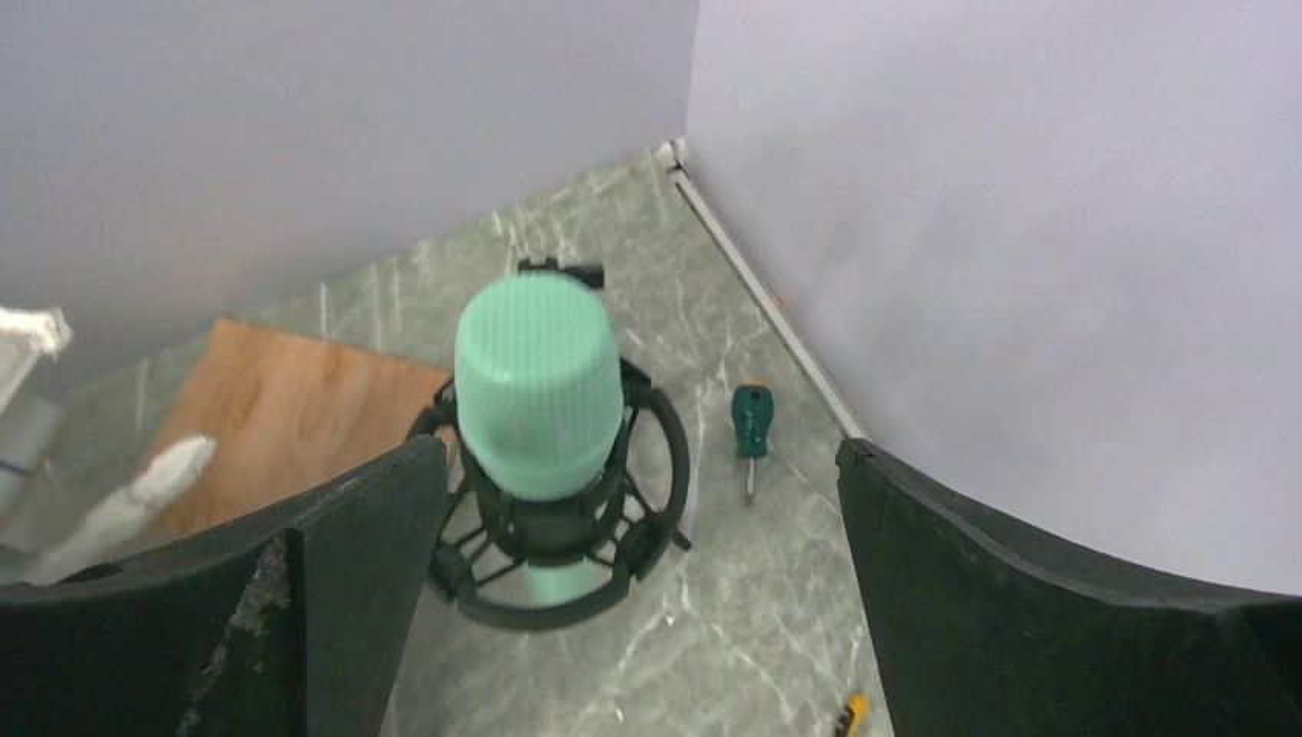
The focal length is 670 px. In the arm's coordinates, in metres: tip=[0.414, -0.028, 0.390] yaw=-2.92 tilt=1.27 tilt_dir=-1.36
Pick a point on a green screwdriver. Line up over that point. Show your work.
Green screwdriver: pixel (753, 398)
Where the gripper would land: (644, 587)
Offset right in the picture ~ 0.085 m
Offset up in the picture ~ 0.144 m
Picture right, in the arm's axes = (cos(yaw), sin(yaw)) = (cos(-2.92), sin(-2.92)) = (-0.976, -0.220)
Picture up, in the arm's axes = (-sin(yaw), cos(yaw)) = (0.220, -0.976)
Move = offset right * picture right + offset up * picture up = 0.085 * (-0.976, -0.220) + 0.144 * (0.220, -0.976) = (-0.051, -0.159) m
Target = tip + move = (0.414, -0.028) + (-0.051, -0.159) = (0.363, -0.187) m
Length of the move = sqrt((-0.051)**2 + (-0.159)**2) = 0.167 m
Lined up before the move (within 0.02 m)? 0.167 >= 0.02, so no
